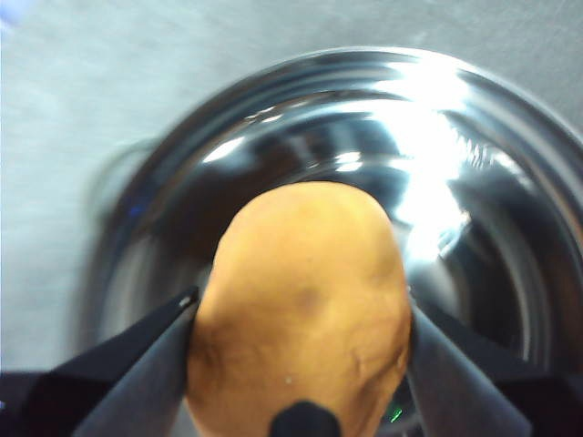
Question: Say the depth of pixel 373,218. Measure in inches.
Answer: approx. 4.3 inches

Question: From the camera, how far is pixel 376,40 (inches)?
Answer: approx. 13.9 inches

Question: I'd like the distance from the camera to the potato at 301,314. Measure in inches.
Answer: approx. 3.8 inches

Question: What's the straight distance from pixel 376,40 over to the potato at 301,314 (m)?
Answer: approx. 0.318 metres

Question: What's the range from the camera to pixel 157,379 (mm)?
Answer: approx. 95 millimetres

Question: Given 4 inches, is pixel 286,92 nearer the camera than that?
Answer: no

